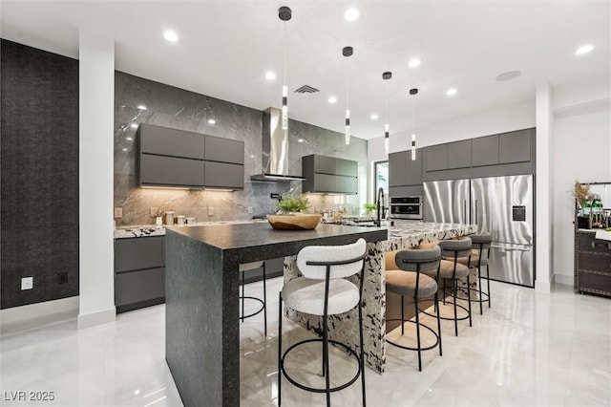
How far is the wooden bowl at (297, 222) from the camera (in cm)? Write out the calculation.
Edges: (267, 221), (320, 221)
True size: about 36.5 cm
Size in the image = 320 - 267 = 53 px
Focal length: about 270 px
Distance = focal length * true size / size in the image = 270 * 36.5 / 53 = 185.9 cm
